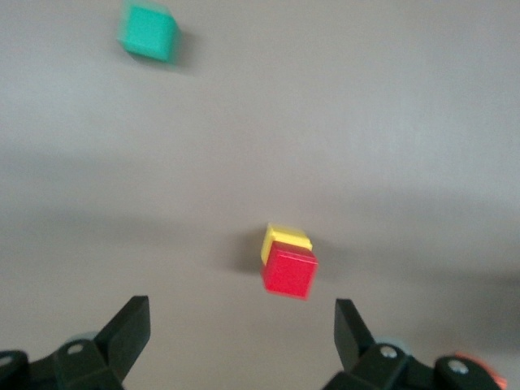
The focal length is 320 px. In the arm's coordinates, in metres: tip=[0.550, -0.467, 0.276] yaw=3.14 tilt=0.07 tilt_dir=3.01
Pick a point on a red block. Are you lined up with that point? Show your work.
Red block: at (291, 267)
Where the gripper would land: (242, 223)
Offset right in the image ≈ 0.053 m
Offset up in the image ≈ -0.033 m
Image right, in the arm's axes = (cos(yaw), sin(yaw)) = (cos(3.14), sin(3.14)) = (-1.000, 0.002)
Image up, in the arm's axes = (-sin(yaw), cos(yaw)) = (-0.002, -1.000)
Move = offset right × image right + offset up × image up = 0.053 × (-1.000, 0.002) + (-0.033) × (-0.002, -1.000) = (-0.053, 0.033) m
New position = tip + move = (0.550, -0.467) + (-0.053, 0.033) = (0.497, -0.434) m
Distance to move = √((-0.053)² + 0.033²) = 0.062 m
Lined up (within 0.02 m)? 0.062 ≥ 0.02, so no
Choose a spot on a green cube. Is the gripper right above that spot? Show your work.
Green cube: at (149, 32)
Where the gripper would land: (242, 223)
Offset right in the image ≈ -0.098 m
Offset up in the image ≈ 0.231 m
Image right, in the arm's axes = (cos(yaw), sin(yaw)) = (cos(3.14), sin(3.14)) = (-1.000, 0.002)
Image up, in the arm's axes = (-sin(yaw), cos(yaw)) = (-0.002, -1.000)
Move = offset right × image right + offset up × image up = -0.098 × (-1.000, 0.002) + 0.231 × (-0.002, -1.000) = (0.098, -0.231) m
New position = tip + move = (0.550, -0.467) + (0.098, -0.231) = (0.648, -0.698) m
Distance to move = √(0.098² + (-0.231)²) = 0.251 m
Lined up (within 0.02 m)? 0.251 ≥ 0.02, so no
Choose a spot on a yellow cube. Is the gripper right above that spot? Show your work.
Yellow cube: at (279, 233)
Where the gripper would land: (242, 223)
Offset right in the image ≈ 0.048 m
Offset up in the image ≈ -0.009 m
Image right, in the arm's axes = (cos(yaw), sin(yaw)) = (cos(3.14), sin(3.14)) = (-1.000, 0.002)
Image up, in the arm's axes = (-sin(yaw), cos(yaw)) = (-0.002, -1.000)
Move = offset right × image right + offset up × image up = 0.048 × (-1.000, 0.002) + (-0.009) × (-0.002, -1.000) = (-0.048, 0.009) m
New position = tip + move = (0.550, -0.467) + (-0.048, 0.009) = (0.502, -0.458) m
Distance to move = √((-0.048)² + 0.009²) = 0.049 m
Lined up (within 0.02 m)? 0.049 ≥ 0.02, so no
